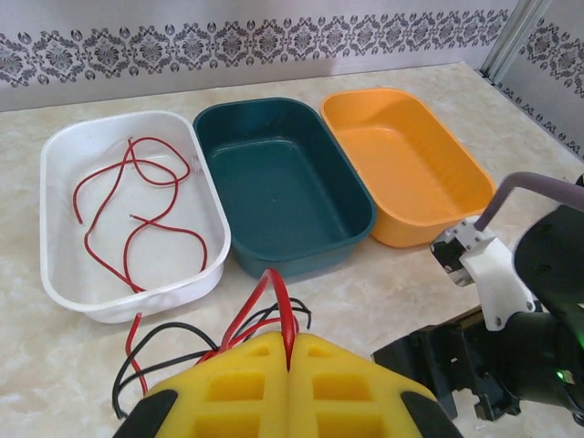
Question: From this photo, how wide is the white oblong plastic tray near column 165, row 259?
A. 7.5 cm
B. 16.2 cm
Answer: B

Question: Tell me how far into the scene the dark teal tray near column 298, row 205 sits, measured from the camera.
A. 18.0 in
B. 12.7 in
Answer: A

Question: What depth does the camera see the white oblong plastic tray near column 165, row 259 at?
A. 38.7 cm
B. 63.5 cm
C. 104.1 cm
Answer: A

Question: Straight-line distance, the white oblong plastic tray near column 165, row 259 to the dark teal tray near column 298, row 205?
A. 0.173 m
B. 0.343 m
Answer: A

